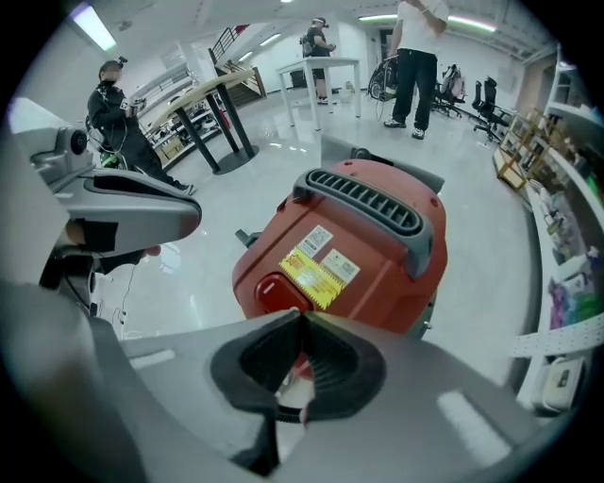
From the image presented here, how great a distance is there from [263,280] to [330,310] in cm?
6.6

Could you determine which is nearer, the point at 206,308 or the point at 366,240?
the point at 366,240

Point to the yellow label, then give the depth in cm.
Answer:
[304,274], 12.4 cm

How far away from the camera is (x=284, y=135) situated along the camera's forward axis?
1.45 meters

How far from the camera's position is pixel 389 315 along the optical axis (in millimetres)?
98

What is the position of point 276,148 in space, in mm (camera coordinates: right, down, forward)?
(-274, -929, 1268)

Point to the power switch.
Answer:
[276,290]

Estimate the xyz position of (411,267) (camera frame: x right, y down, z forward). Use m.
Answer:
(0.082, 0.020, 0.093)

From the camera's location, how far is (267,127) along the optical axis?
1.80 metres

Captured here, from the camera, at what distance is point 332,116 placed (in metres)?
1.60

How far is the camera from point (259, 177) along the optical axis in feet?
3.35

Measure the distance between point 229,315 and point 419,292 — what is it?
658mm

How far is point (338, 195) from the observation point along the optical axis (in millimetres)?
104

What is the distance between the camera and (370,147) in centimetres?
99.1

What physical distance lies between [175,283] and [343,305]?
3.296ft

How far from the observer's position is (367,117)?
1.45m

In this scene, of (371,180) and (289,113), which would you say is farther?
(289,113)

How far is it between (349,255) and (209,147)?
3101 mm

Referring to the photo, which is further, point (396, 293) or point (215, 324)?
point (215, 324)
